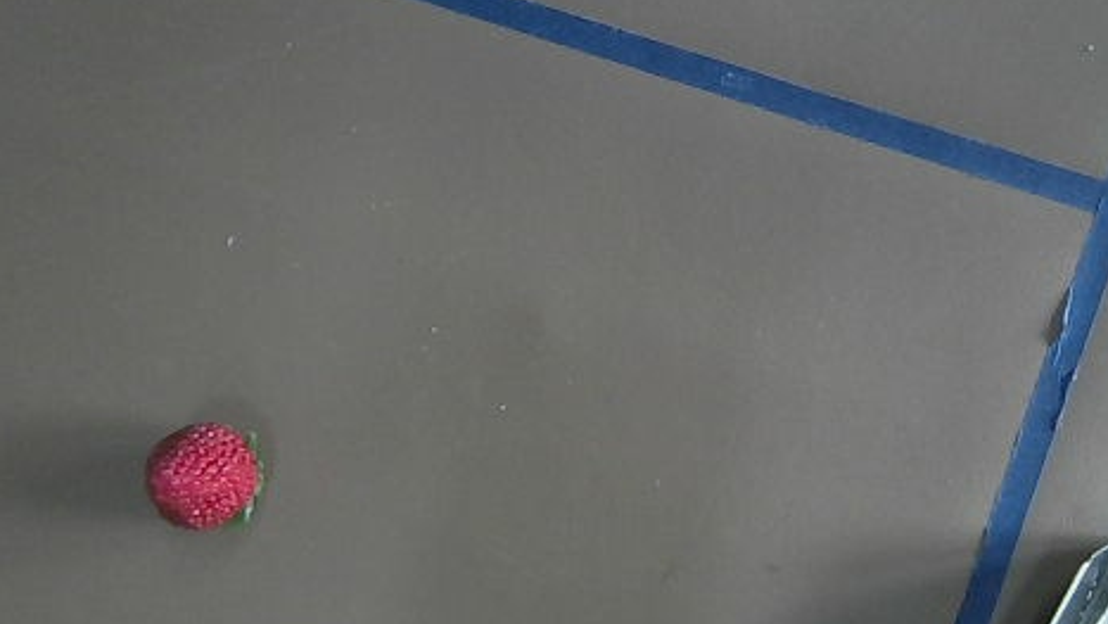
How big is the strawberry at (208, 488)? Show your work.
Physical size ≈ 3.1 cm
Opposite edges: (190, 425), (220, 525)
Apparent size = sqrt((220 - 190)^2 + (525 - 425)^2) = 104 px
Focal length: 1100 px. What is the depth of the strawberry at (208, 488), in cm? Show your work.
Depth = focal length * physical size / apparent size = 1100 * 3.1 / 104 = 32.8 cm
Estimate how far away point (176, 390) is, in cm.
34.7
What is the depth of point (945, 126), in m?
0.330
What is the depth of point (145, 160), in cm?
34.7
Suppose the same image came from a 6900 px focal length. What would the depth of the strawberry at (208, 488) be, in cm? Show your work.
Depth = focal length * physical size / apparent size = 6900 * 3.1 / 104 = 205.7 cm
